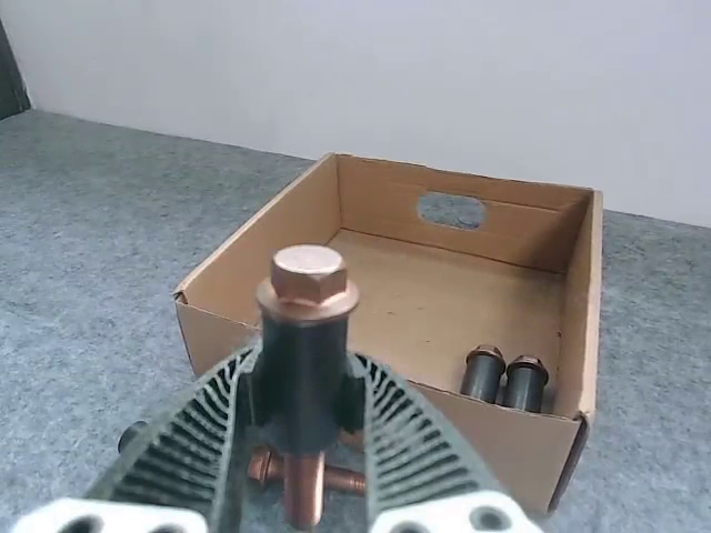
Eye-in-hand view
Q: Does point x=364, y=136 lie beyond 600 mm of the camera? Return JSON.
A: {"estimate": false}
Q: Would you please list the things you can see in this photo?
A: I can see an open cardboard box, several copper-coloured bolts, dark cylindrical sleeves, the gripper's fingers and a pale wall.
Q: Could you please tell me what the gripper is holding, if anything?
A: The gripper is holding a copper-coloured hex bolt with a dark sleeve around it.
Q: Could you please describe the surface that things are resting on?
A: A mottled grey, carpet-like surface
